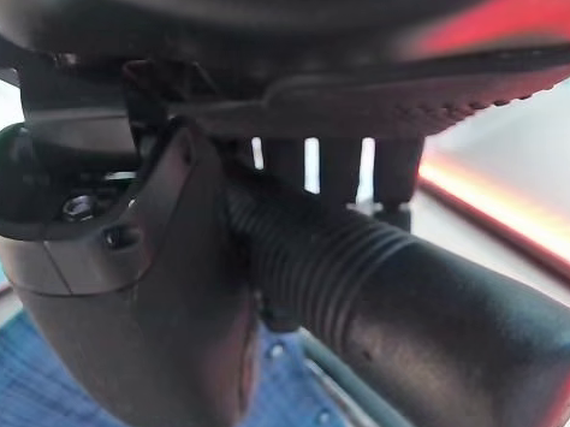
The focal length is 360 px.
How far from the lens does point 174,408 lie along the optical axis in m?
0.08

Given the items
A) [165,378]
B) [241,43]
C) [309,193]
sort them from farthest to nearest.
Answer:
[309,193] → [165,378] → [241,43]

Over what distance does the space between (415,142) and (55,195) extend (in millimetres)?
94

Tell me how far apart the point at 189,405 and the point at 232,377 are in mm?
12

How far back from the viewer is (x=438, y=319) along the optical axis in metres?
0.06

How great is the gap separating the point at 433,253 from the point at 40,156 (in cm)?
7.2

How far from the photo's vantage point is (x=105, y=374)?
0.219 feet

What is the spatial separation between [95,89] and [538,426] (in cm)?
8.5

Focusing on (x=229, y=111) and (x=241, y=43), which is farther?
(x=229, y=111)

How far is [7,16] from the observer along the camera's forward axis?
48 mm

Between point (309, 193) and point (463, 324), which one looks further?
point (309, 193)

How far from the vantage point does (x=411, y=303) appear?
65 millimetres

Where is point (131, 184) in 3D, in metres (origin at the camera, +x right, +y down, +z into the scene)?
(-0.024, -0.004, 0.058)

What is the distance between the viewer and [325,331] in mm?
74

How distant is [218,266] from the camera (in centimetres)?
7.5

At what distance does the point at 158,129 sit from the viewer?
0.06 metres

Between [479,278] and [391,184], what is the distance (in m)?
0.06

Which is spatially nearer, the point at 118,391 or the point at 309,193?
the point at 118,391

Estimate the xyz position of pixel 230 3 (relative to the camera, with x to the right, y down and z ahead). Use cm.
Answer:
(-0.6, -2.4, 4.6)

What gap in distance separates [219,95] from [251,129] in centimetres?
1.6

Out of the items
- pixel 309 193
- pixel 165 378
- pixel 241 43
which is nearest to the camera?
pixel 241 43

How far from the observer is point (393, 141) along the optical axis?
110mm

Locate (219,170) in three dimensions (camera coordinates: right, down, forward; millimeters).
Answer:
(-13, -9, 76)
